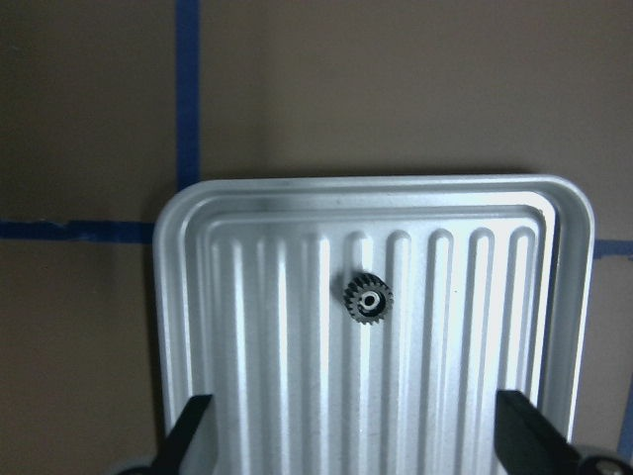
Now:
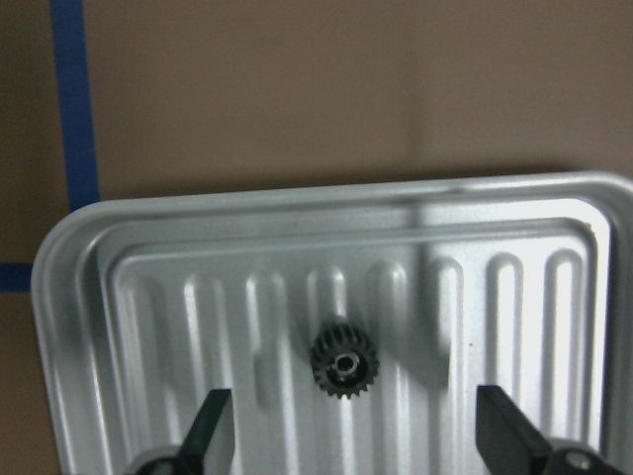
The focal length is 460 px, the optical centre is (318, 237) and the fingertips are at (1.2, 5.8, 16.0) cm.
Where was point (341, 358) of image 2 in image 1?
[367, 296]
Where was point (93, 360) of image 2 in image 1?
[186, 295]
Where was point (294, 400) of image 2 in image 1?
[328, 327]
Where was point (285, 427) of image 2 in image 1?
[321, 347]
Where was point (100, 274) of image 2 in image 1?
[197, 233]
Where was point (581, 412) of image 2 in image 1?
[529, 341]
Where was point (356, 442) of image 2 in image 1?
[370, 360]
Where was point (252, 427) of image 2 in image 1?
[297, 347]
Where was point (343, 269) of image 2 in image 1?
[370, 235]
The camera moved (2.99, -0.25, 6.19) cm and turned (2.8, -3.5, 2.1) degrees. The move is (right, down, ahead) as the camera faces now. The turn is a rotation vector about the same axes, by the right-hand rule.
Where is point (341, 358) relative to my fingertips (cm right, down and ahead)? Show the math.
Match in image 1: (367, 296)
Lens distortion: small
With the camera's turn undone = (367, 296) rotated by (-2.8, 3.5, -2.1) degrees = (399, 317)
Disparity in x = 399 - 341 = 58 px
Pixels from centre = 399 - 318 = 81 px
Depth = (focal length * move right - pixels from centre * move ahead) / disparity = (460 * 2.99 - 81 * 6.19) / 58 = (1375.4 - 501.39) / 58 = 874.01 / 58 = 15.1 cm
Right of the camera = (x - centre x) * depth / focal length = (341 - 318) * 15.1 / 460 = 0.8 cm
Down from the camera = (y - centre y) * depth / focal length = (358 - 237) * 15.1 / 460 = 4.0 cm
Offset = (right, down, depth) - fingertips = (0.8, 4.0, 15.1) - (1.2, 5.8, 16.0) = (-0.4, -1.8, -0.9) cm
Between the fingers? no
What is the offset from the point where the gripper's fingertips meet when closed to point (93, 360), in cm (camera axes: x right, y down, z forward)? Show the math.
Match in image 1: (186, 295)
Lens distortion: small
With the camera's turn undone = (186, 295) rotated by (-2.8, 3.5, -2.1) degrees = (218, 321)
Disparity in x = 218 - 93 = 125 px
Pixels from centre = 218 - 318 = -100 px
Depth = (focal length * move right - pixels from centre * move ahead) / disparity = (460 * 2.99 - (-100) * 6.19) / 125 = (1375.4 - (-619)) / 125 = 1994.4 / 125 = 16.0 cm
Right of the camera = (x - centre x) * depth / focal length = (93 - 318) * 16.0 / 460 = -7.8 cm
Down from the camera = (y - centre y) * depth / focal length = (360 - 237) * 16.0 / 460 = 4.3 cm
Offset = (right, down, depth) - fingertips = (-7.8, 4.3, 16.0) - (1.2, 5.8, 16.0) = (-9.0, -1.5, 0.0) cm
Between the fingers? no
